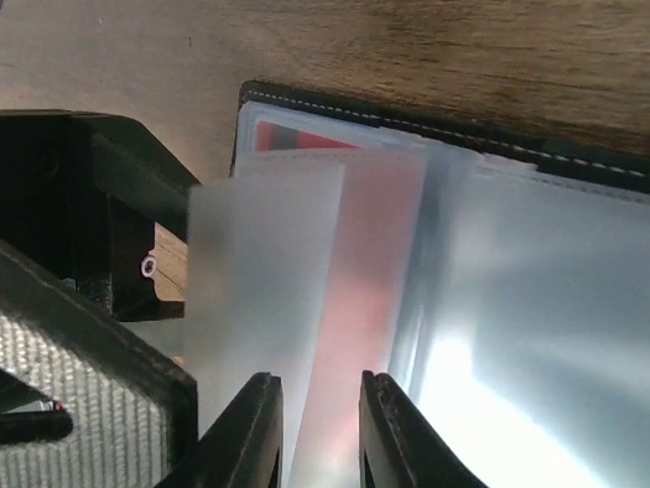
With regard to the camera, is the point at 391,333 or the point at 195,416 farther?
the point at 391,333

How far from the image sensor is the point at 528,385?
0.341 feet

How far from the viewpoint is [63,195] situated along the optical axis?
0.12 meters

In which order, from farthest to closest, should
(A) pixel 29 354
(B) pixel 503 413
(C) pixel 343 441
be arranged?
(C) pixel 343 441
(B) pixel 503 413
(A) pixel 29 354

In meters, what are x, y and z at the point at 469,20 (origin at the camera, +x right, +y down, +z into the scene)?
(0.031, -0.048, 0.102)

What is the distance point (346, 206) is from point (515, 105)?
0.04 meters

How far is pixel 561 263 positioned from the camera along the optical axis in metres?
0.10

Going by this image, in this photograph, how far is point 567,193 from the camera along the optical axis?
0.305ft

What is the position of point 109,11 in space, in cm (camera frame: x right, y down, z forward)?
(-10.0, -10.7, 21.6)

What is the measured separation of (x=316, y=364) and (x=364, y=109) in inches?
2.65

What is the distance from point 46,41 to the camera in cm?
28.0

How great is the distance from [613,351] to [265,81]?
0.12m

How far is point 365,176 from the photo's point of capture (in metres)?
0.11

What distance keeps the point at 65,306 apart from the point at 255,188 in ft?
0.12

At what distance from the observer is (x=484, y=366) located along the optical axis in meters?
0.11

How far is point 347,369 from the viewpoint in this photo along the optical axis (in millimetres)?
126

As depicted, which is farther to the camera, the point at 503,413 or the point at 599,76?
the point at 503,413
